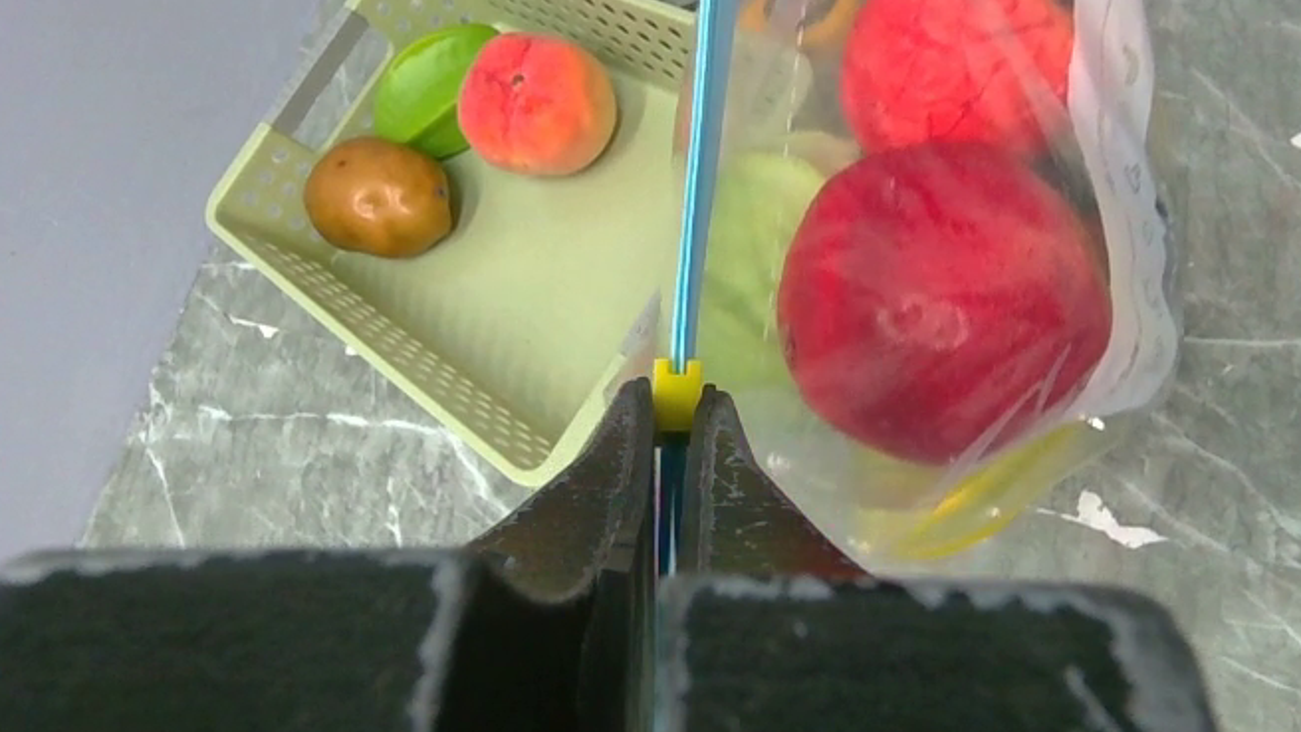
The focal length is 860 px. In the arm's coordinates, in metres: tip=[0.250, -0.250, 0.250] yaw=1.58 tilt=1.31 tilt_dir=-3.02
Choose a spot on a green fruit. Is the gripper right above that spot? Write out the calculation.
Green fruit: pixel (417, 92)
Where the gripper would land: (930, 560)
Error right in the picture ≈ -0.257 m
Error up in the picture ≈ 0.259 m
Picture right, in the arm's axes = (cos(yaw), sin(yaw)) = (cos(1.58), sin(1.58)) = (-0.009, 1.000)
Picture up, in the arm's axes = (-sin(yaw), cos(yaw)) = (-1.000, -0.009)
Move = error right × picture right + error up × picture up = -0.257 × (-0.009, 1.000) + 0.259 × (-1.000, -0.009) = (-0.257, -0.259) m
Goal = tip + move = (0.250, -0.250) + (-0.257, -0.259) = (-0.007, -0.509) m
Distance to move = √((-0.257)² + (-0.259)²) = 0.365 m
Lined up (within 0.02 m)? 0.365 ≥ 0.02, so no
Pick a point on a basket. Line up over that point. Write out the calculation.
Basket: pixel (504, 322)
Where the gripper would land: (930, 560)
Error right in the picture ≈ -0.216 m
Error up in the picture ≈ 0.132 m
Picture right, in the arm's axes = (cos(yaw), sin(yaw)) = (cos(1.58), sin(1.58)) = (-0.009, 1.000)
Picture up, in the arm's axes = (-sin(yaw), cos(yaw)) = (-1.000, -0.009)
Move = error right × picture right + error up × picture up = -0.216 × (-0.009, 1.000) + 0.132 × (-1.000, -0.009) = (-0.130, -0.217) m
Goal = tip + move = (0.250, -0.250) + (-0.130, -0.217) = (0.120, -0.467) m
Distance to move = √((-0.130)² + (-0.217)²) = 0.253 m
Lined up to begin with (within 0.02 m)? 0.253 ≥ 0.02, so no
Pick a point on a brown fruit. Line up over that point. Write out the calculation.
Brown fruit: pixel (375, 191)
Where the gripper would land: (930, 560)
Error right in the picture ≈ -0.270 m
Error up in the picture ≈ 0.195 m
Picture right, in the arm's axes = (cos(yaw), sin(yaw)) = (cos(1.58), sin(1.58)) = (-0.009, 1.000)
Picture up, in the arm's axes = (-sin(yaw), cos(yaw)) = (-1.000, -0.009)
Move = error right × picture right + error up × picture up = -0.270 × (-0.009, 1.000) + 0.195 × (-1.000, -0.009) = (-0.193, -0.272) m
Goal = tip + move = (0.250, -0.250) + (-0.193, -0.272) = (0.057, -0.522) m
Distance to move = √((-0.193)² + (-0.272)²) = 0.334 m
Lined up to begin with (within 0.02 m)? 0.334 ≥ 0.02, so no
